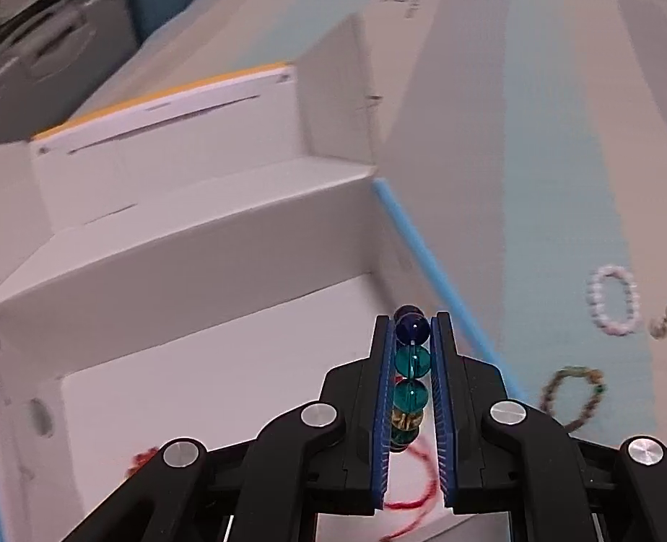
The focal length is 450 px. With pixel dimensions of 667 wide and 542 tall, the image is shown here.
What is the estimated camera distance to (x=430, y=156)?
1.655 feet

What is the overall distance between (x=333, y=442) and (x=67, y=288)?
0.925 feet

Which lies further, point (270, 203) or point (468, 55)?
point (468, 55)

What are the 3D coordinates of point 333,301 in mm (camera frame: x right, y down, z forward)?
(-1, 26, 388)

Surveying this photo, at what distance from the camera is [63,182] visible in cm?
44.5

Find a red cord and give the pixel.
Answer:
(432, 484)

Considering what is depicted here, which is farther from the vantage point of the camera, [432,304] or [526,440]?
[432,304]

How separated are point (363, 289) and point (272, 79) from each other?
0.27 m

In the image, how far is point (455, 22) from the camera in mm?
742

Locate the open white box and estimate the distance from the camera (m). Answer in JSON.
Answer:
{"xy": [183, 258], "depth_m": 0.306}

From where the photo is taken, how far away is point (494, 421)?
0.07 m

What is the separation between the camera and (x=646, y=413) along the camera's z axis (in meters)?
0.29

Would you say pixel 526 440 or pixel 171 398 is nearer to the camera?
pixel 526 440

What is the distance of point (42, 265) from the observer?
29.7 centimetres

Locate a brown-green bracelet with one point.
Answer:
(573,395)

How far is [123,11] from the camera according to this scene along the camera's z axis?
752 millimetres

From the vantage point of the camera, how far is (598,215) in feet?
1.41

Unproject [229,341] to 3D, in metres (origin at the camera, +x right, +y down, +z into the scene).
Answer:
(-0.090, 0.061, 0.372)

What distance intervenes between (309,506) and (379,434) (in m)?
0.02

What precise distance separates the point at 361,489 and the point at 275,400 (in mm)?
287

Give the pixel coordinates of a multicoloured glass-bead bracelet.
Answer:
(412,366)
